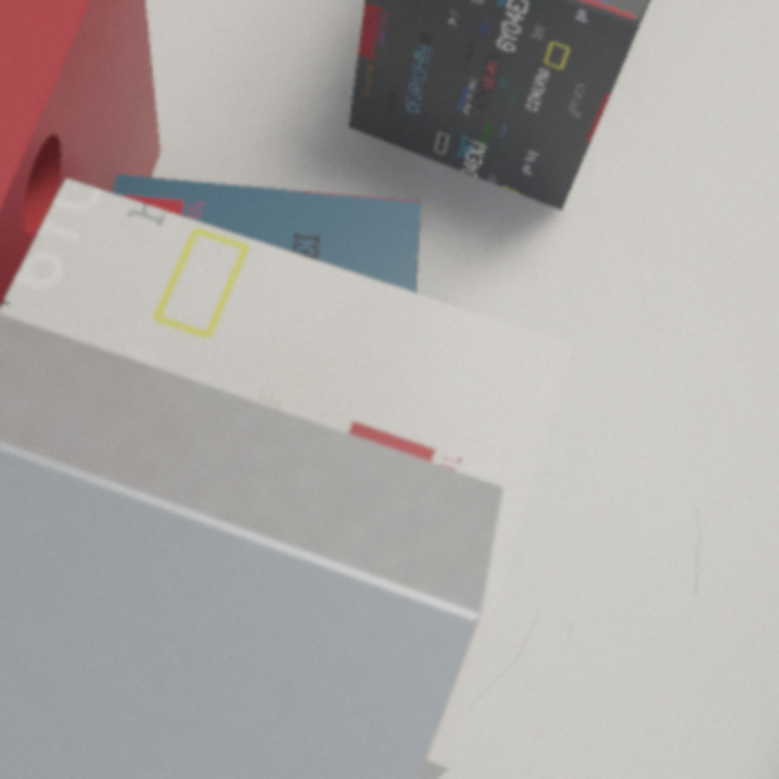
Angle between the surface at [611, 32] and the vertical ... 0°
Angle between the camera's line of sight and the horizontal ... 66°
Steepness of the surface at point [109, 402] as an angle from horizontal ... 44°
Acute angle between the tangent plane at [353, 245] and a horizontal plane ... 0°
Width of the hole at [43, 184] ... 1.9 centimetres
